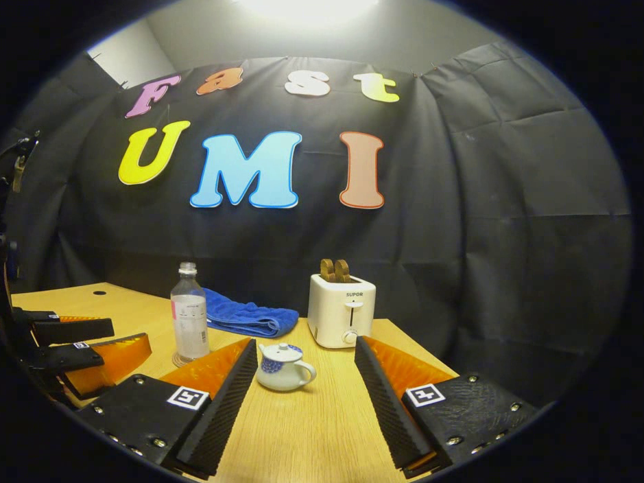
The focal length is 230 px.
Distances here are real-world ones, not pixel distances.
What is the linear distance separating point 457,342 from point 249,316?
0.600 metres

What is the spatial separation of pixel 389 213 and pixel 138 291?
945 millimetres

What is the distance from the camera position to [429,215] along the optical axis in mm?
673

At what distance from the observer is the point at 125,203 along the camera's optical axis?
53.5 centimetres

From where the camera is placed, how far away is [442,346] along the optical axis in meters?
0.537

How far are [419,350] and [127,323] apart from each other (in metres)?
0.698

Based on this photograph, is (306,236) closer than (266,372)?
No

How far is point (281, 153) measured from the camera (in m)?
0.635

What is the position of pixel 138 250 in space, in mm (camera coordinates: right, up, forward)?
(-612, -31, 548)

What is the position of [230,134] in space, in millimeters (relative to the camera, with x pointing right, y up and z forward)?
(-298, 414, 614)

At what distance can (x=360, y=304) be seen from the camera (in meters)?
0.413

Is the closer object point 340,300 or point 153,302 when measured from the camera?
point 340,300

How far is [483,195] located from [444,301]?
0.385 meters

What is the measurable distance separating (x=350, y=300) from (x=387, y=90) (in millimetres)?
1015

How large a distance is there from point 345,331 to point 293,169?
0.534 meters

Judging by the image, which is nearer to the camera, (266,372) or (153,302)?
(266,372)

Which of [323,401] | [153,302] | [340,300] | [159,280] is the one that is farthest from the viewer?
[159,280]

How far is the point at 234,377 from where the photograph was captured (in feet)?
0.267

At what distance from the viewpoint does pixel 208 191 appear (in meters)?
0.582

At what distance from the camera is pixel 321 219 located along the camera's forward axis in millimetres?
651

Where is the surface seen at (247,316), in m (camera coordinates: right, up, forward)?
(-0.187, -0.217, 0.503)

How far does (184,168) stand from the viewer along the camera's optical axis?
57.5cm

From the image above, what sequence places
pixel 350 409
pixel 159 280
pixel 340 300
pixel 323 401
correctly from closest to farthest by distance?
pixel 350 409 < pixel 323 401 < pixel 340 300 < pixel 159 280
